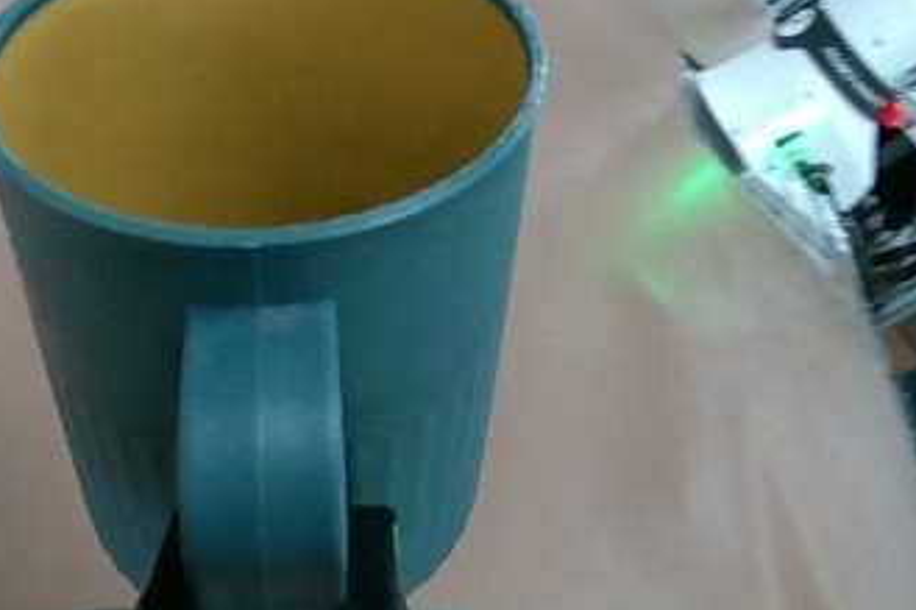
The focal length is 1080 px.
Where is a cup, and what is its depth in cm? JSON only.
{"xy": [257, 132], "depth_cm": 19.5}
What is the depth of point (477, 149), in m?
0.175
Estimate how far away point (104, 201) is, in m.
0.178
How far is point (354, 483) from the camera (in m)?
0.150
